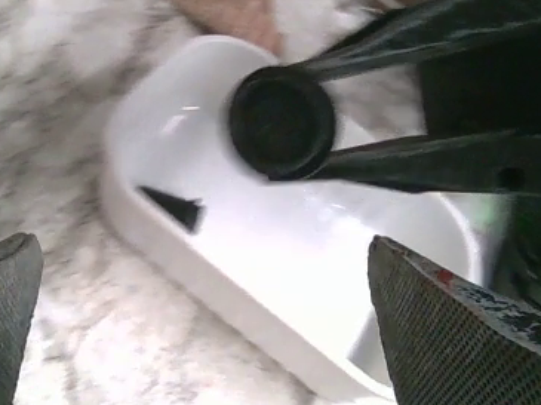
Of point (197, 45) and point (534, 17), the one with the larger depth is point (197, 45).
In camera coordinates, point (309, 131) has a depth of 17.4 centimetres.
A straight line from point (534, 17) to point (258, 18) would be 33.0 centimetres long.
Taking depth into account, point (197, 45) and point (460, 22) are 22.4 centimetres apart.
